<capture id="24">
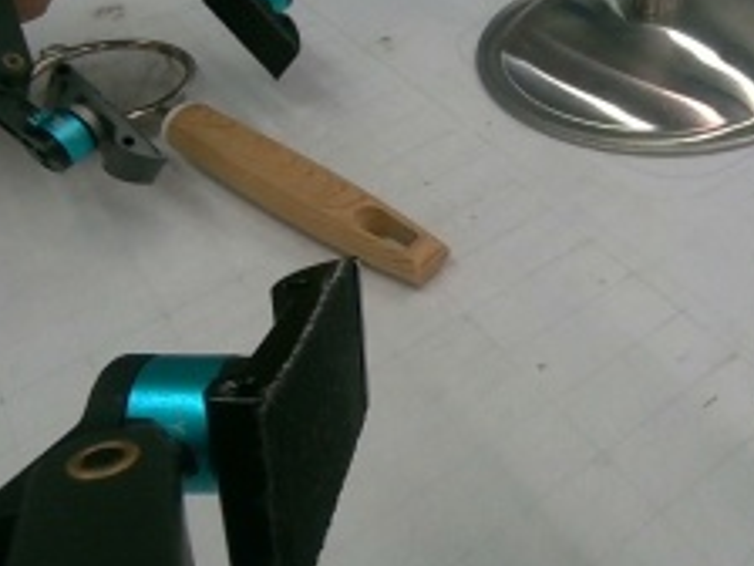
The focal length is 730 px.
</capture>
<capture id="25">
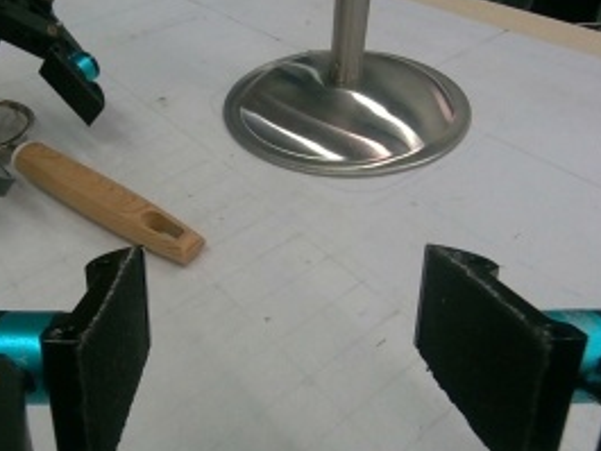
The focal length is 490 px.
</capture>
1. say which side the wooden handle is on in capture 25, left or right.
left
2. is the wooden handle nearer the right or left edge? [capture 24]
left
